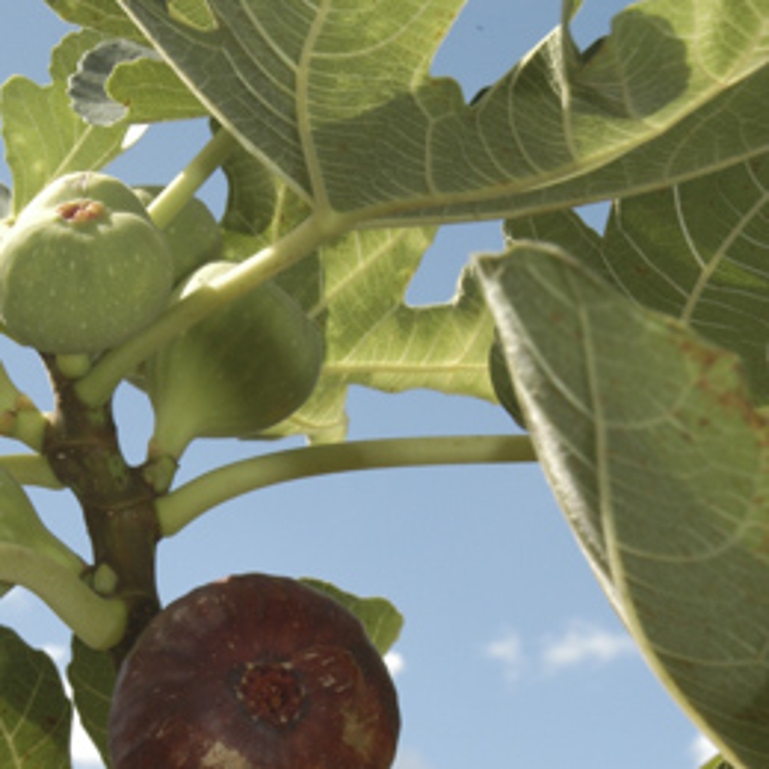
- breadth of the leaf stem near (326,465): 5 millimetres
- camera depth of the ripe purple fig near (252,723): 448 millimetres
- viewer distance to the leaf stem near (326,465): 507 millimetres
